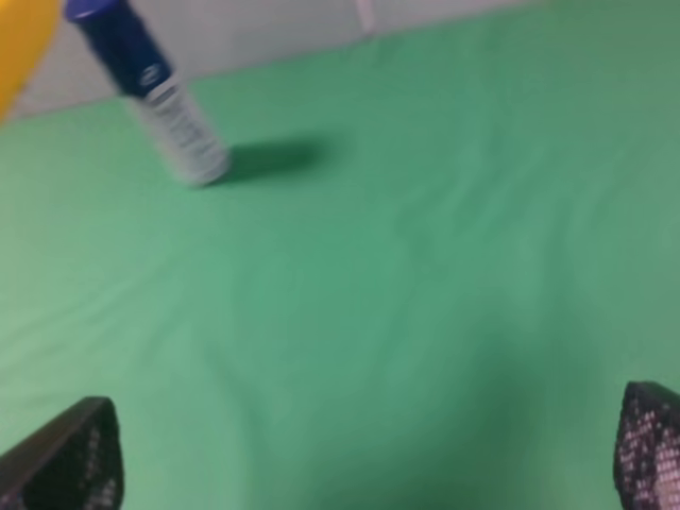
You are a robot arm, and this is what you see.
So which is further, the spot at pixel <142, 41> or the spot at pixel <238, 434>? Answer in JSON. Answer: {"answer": "spot at pixel <142, 41>"}
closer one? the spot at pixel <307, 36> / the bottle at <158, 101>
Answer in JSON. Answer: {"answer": "bottle at <158, 101>"}
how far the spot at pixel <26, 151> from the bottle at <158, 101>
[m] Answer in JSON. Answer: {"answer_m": 0.270}
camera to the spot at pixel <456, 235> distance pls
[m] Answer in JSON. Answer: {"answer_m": 0.460}
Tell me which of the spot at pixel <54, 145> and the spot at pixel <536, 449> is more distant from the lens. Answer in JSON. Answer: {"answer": "spot at pixel <54, 145>"}
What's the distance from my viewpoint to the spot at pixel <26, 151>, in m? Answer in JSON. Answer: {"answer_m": 0.687}
